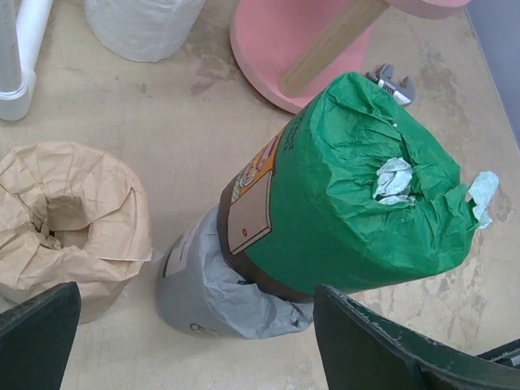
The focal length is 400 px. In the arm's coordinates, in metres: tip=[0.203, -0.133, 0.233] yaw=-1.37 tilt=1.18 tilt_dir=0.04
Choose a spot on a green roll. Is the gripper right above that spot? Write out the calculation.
Green roll: pixel (312, 232)
Spot straight below the gripper: (109, 325)
Gap right in the picture ~ 0.067 m
Gap up in the picture ~ 0.035 m
Picture right, in the arm's axes = (cos(yaw), sin(yaw)) = (cos(-1.37), sin(-1.37)) = (0.199, -0.980)
Picture up, in the arm's axes = (-sin(yaw), cos(yaw)) = (0.980, 0.199)
Move = gap right * picture right + gap up * picture up = 0.067 * (0.199, -0.980) + 0.035 * (0.980, 0.199) = (0.048, -0.059) m
New position = tip + move = (0.203, -0.133) + (0.048, -0.059) = (0.251, -0.192) m
Distance to move = sqrt(0.048**2 + (-0.059)**2) = 0.076 m
Lined up (within 0.02 m)? 0.076 >= 0.02, so no
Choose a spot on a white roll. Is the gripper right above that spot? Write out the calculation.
White roll: pixel (139, 27)
Spot straight below the gripper: (109, 325)
Gap right in the picture ~ -0.004 m
Gap up in the picture ~ 0.273 m
Picture right, in the arm's axes = (cos(yaw), sin(yaw)) = (cos(-1.37), sin(-1.37)) = (0.199, -0.980)
Picture up, in the arm's axes = (-sin(yaw), cos(yaw)) = (0.980, 0.199)
Move = gap right * picture right + gap up * picture up = -0.004 * (0.199, -0.980) + 0.273 * (0.980, 0.199) = (0.267, 0.058) m
New position = tip + move = (0.203, -0.133) + (0.267, 0.058) = (0.470, -0.075) m
Distance to move = sqrt(0.267**2 + 0.058**2) = 0.273 m
Lined up (within 0.02 m)? 0.273 >= 0.02, so no
